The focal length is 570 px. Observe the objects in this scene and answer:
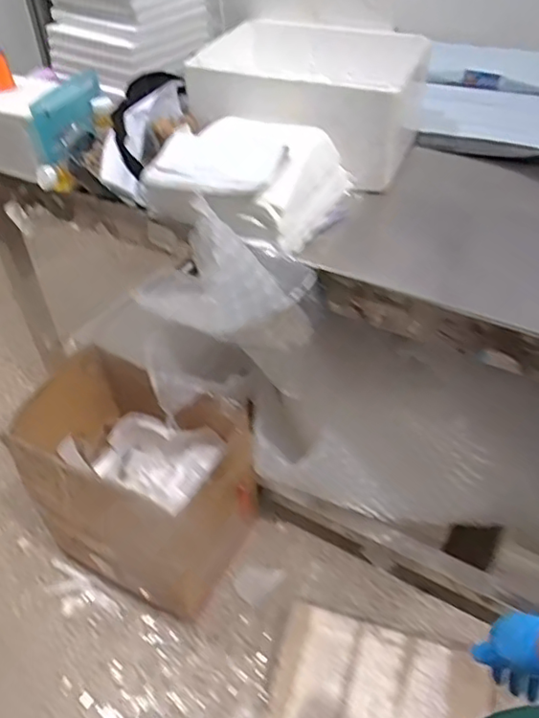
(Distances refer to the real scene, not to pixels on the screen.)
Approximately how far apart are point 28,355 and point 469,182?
1.467 m

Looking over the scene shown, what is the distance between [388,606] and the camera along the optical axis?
137.8cm

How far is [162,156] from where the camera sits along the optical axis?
40.57 inches

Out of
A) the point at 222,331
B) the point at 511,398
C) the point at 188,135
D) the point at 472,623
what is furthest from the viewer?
the point at 472,623

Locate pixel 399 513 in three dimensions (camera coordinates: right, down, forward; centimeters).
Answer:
(29.3, 34.5, 133.2)

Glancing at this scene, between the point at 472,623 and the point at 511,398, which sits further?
the point at 472,623

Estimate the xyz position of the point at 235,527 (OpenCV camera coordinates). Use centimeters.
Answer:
(-8.3, 41.0, 144.9)

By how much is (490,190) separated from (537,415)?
19.98 inches

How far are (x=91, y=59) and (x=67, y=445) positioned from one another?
0.895 m

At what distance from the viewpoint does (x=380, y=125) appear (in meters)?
1.003

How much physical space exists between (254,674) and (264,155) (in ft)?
3.483

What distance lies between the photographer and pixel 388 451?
4.028 ft

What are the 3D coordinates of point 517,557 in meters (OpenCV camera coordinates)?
(0.527, 0.419, 1.268)

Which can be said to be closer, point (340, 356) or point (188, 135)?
point (188, 135)

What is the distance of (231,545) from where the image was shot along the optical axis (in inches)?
56.59

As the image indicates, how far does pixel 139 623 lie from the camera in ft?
4.400

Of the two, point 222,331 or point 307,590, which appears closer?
point 222,331

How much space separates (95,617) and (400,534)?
28.54 inches

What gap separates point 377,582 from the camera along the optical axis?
141.0cm

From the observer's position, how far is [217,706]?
1.236m

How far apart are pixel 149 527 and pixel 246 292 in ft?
1.682

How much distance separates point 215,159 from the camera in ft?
3.126

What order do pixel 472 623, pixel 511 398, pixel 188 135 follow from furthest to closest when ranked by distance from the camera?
1. pixel 472 623
2. pixel 511 398
3. pixel 188 135
